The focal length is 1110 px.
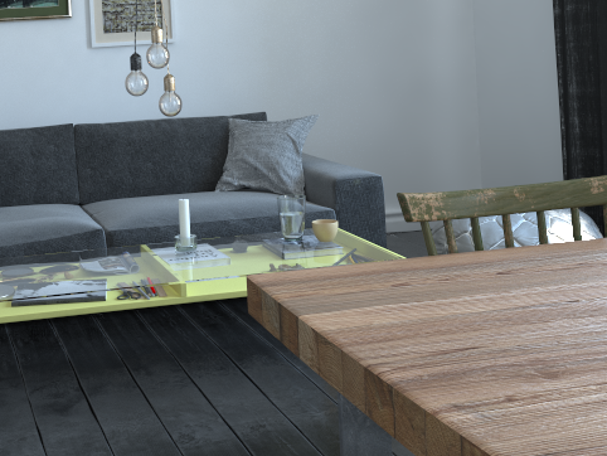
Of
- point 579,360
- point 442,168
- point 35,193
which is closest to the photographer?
point 579,360

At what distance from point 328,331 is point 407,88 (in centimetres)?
455

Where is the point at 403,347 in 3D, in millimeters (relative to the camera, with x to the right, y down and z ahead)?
(125, 147, 1480)

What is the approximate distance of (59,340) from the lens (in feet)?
13.8

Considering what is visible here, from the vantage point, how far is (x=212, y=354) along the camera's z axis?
3968 millimetres

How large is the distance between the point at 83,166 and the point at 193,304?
894 millimetres

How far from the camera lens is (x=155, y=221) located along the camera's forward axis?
4.47 meters

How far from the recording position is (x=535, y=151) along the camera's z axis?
564 cm

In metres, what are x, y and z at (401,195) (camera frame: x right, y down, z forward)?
(0.17, -0.06, 1.97)

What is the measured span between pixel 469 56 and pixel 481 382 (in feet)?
16.1

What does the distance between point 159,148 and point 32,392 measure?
1.79 metres

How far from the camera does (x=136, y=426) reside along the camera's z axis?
10.8 ft

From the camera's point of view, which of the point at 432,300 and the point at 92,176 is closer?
the point at 432,300

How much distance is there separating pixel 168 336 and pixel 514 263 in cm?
247

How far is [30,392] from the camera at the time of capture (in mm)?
3612

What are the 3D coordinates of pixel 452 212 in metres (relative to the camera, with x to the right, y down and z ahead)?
(0.26, -0.03, 2.04)

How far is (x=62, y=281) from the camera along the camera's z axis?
10863 mm

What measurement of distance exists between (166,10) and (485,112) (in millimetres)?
1815

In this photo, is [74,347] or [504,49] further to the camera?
[504,49]

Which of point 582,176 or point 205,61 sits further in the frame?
point 205,61

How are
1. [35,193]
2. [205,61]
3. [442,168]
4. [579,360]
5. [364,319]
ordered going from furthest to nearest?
[442,168], [205,61], [35,193], [364,319], [579,360]

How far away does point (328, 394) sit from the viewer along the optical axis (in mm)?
3541

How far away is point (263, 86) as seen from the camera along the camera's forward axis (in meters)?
5.72
